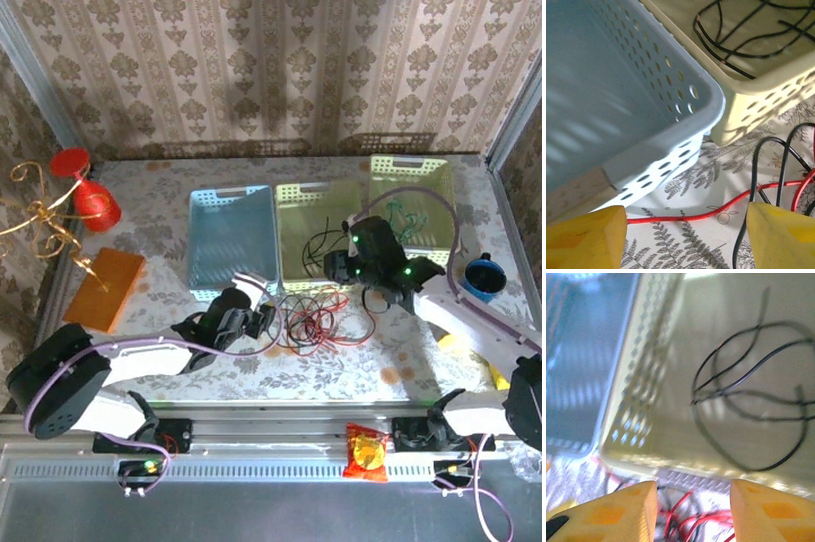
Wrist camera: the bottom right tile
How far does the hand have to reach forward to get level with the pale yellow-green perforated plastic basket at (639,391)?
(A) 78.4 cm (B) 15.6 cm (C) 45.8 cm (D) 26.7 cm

(B)

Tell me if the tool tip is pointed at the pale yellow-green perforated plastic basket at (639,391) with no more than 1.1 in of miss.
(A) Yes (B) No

(B)

